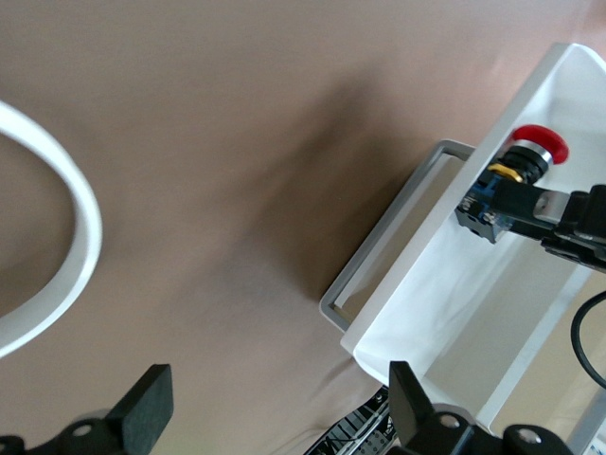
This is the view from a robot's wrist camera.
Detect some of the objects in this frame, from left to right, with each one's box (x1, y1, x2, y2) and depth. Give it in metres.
- white ring: [0, 101, 102, 358], 0.224 m
- white plastic bin: [335, 45, 606, 425], 0.396 m
- black electronic part: [455, 170, 513, 244], 0.280 m
- red emergency stop button: [512, 124, 569, 165], 0.277 m

